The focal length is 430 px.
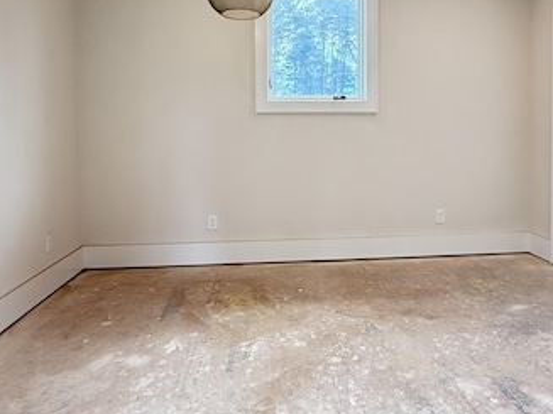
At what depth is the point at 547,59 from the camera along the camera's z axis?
3.29 metres

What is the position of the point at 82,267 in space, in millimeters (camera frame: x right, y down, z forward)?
(-1522, 440, 3696)

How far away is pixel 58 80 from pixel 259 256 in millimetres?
2038

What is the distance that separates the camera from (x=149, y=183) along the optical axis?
11.9ft

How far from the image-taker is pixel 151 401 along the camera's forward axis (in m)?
1.93

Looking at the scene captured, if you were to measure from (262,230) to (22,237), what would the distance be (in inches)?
66.8

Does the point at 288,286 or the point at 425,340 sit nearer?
the point at 425,340

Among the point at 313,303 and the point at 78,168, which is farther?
the point at 78,168

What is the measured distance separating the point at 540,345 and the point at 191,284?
87.6 inches

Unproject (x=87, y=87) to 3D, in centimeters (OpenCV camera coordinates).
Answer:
(-149, -99, 347)

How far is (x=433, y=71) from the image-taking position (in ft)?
11.6

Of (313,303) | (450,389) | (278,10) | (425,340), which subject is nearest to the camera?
(450,389)

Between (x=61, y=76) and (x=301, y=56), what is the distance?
185 cm

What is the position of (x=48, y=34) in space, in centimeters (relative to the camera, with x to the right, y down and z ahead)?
(-156, -121, 297)

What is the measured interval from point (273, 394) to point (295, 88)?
2.43 metres

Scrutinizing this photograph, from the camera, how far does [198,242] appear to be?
3712 mm

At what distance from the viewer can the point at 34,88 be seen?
2.85 metres

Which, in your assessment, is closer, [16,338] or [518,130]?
[16,338]

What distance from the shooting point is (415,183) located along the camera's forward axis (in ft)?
12.2

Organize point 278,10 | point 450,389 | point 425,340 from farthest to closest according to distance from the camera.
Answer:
point 278,10, point 425,340, point 450,389

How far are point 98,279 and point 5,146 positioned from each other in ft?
4.23

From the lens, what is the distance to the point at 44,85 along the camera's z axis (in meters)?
2.97

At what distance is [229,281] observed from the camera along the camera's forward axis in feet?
10.9
